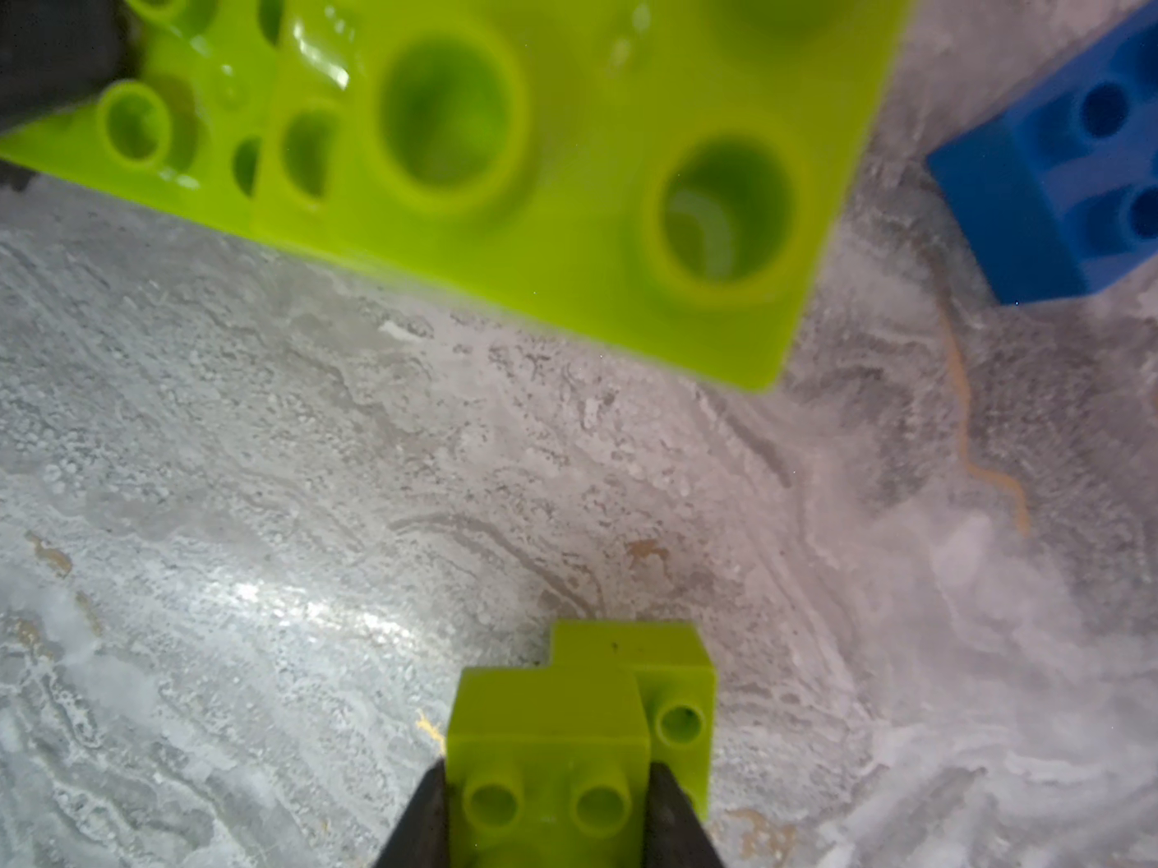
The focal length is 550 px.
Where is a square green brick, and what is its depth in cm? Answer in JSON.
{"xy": [546, 737], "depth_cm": 8.5}
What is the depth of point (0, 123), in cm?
6.6
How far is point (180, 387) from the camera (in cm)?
11.7
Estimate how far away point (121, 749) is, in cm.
13.4
